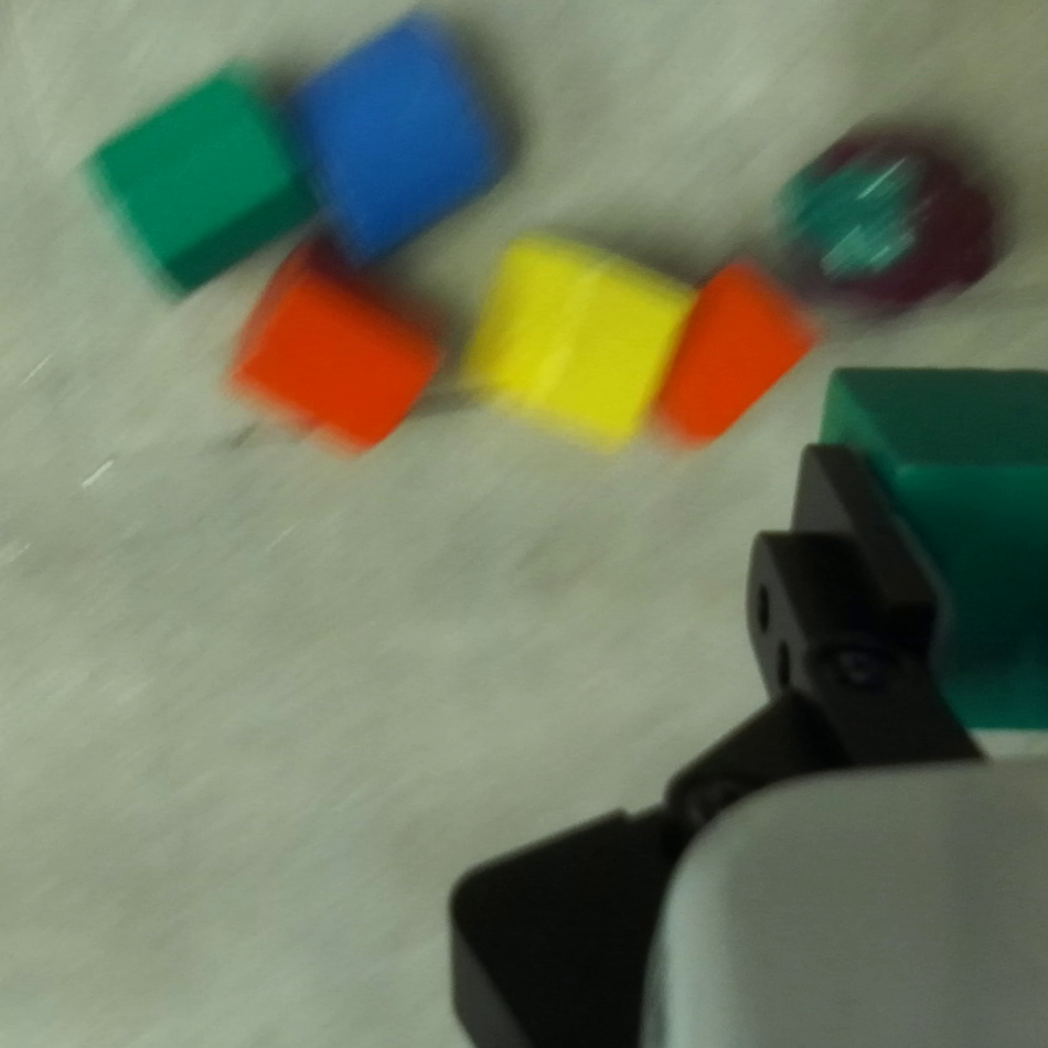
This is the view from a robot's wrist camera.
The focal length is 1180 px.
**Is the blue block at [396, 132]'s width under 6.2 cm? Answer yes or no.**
Yes

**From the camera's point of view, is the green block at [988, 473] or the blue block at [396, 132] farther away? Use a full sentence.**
Comparing how far the blue block at [396, 132] and the green block at [988, 473] are from the camera, the farther is the blue block.

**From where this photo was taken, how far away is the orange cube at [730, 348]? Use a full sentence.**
Judging by eye, the orange cube at [730, 348] is 31.0 cm from the camera.

